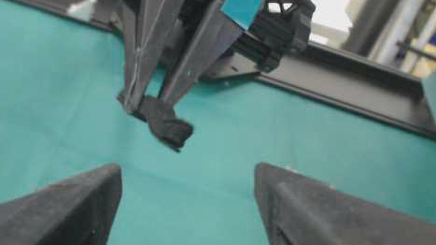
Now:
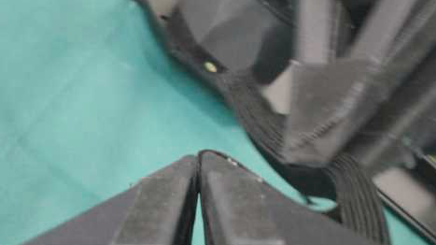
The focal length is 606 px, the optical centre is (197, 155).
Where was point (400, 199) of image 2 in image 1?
[373, 108]
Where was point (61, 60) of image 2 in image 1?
[70, 87]
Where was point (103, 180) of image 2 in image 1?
[124, 152]
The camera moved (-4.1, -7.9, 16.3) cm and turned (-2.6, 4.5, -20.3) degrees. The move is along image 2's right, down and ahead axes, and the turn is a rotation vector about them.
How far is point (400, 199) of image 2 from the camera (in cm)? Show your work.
Same point in image 1: (373, 108)
Lens distortion: small
Without the rotation = (373, 108) rotated by (2.6, -4.5, 20.3) degrees = (334, 137)
Disparity in x = 334 - 400 = -66 px
Pixels from centre = 334 - 197 = 137 px
Depth = (focal length * move right - pixels from centre * move ahead) / disparity = (606 * (-4.1) - 137 * 16.3) / (-66) = (-2484.6 - 2233.1) / (-66) = -4717.7 / (-66) = 71.5 cm
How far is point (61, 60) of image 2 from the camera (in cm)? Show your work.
Same point in image 1: (70, 87)
Lens distortion: small
Without the rotation = (70, 87) rotated by (2.6, -4.5, 20.3) degrees = (57, 9)
Disparity in y = 9 - 60 = -51 px
Pixels from centre = 9 - 155 = -146 px
Depth = (focal length * move down - pixels from centre * move ahead) / disparity = (606 * (-7.9) - (-146) * 16.3) / (-51) = (-4787.4 - (-2379.8)) / (-51) = -2407.6 / (-51) = 47.2 cm
